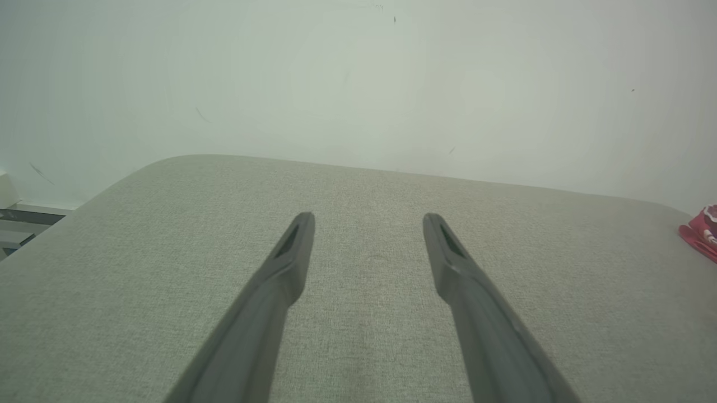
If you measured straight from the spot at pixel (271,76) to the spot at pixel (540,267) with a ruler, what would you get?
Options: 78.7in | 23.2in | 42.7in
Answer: 23.2in
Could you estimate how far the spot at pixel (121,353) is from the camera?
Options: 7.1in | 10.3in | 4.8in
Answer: 7.1in
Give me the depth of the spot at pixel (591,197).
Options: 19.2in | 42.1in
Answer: 19.2in
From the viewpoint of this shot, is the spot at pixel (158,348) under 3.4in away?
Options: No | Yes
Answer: No
